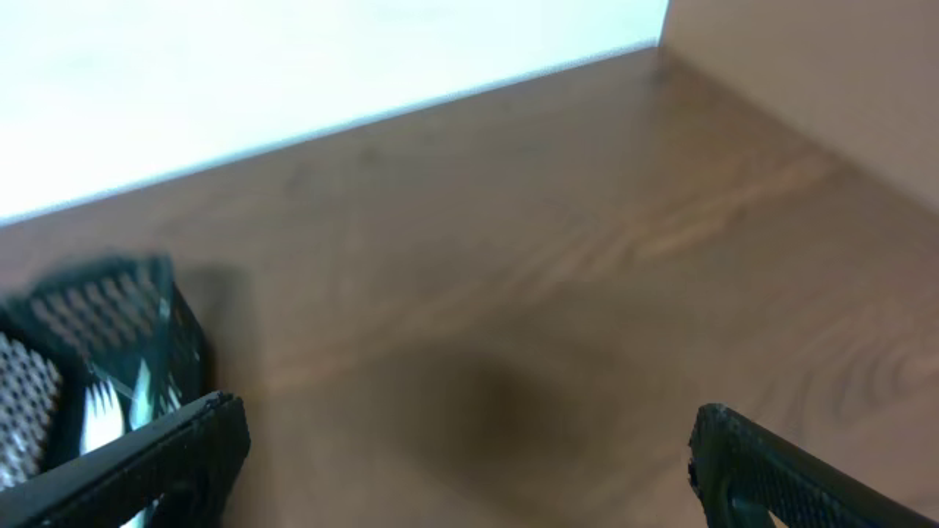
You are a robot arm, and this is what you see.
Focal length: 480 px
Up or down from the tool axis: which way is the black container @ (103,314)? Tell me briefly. The gripper should go down.
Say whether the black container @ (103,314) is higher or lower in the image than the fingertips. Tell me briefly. The black container @ (103,314) is higher in the image.
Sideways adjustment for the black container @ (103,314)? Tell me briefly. Estimate: 27.8 cm left.
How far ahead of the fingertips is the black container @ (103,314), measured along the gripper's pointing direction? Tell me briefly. 23.7 cm ahead.
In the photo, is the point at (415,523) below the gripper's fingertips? Yes.
